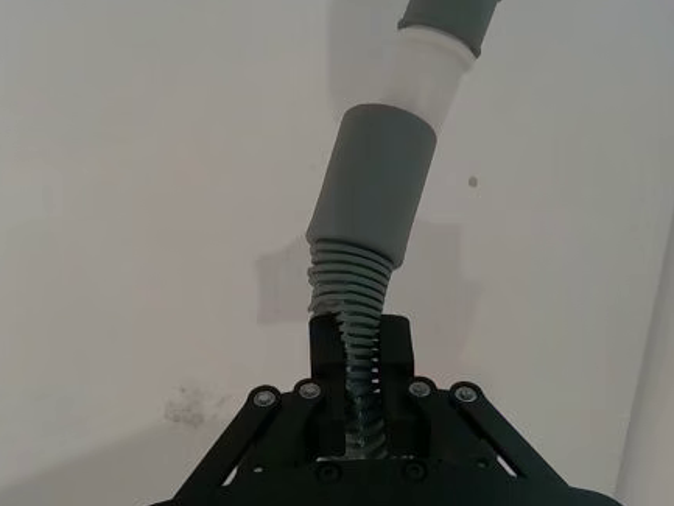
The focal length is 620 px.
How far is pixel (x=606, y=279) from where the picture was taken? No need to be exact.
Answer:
38 cm
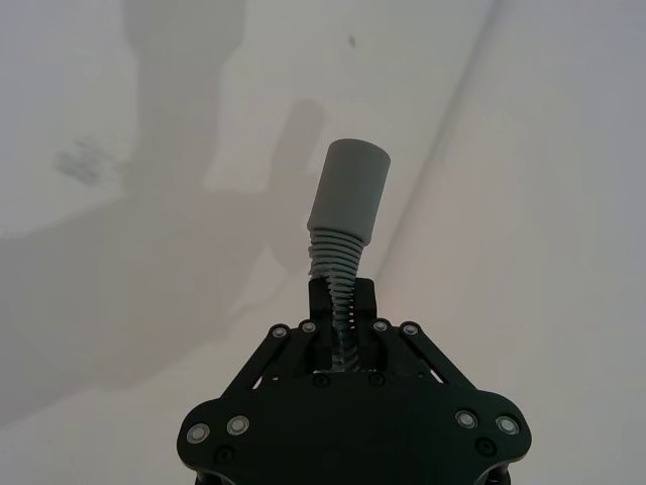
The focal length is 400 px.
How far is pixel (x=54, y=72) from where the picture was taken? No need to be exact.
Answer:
15 cm
